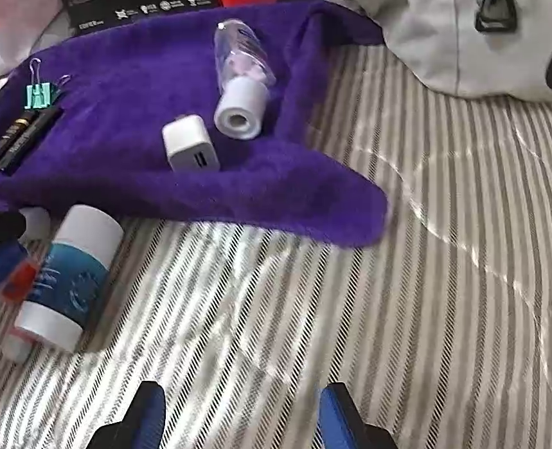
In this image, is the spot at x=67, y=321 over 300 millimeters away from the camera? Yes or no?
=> no
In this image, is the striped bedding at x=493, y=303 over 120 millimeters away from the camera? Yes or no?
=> yes
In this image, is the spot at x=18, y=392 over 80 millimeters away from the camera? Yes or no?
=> yes
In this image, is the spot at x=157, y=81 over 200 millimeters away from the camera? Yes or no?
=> yes
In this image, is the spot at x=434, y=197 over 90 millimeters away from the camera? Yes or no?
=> yes
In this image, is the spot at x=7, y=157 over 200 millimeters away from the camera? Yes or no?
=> yes
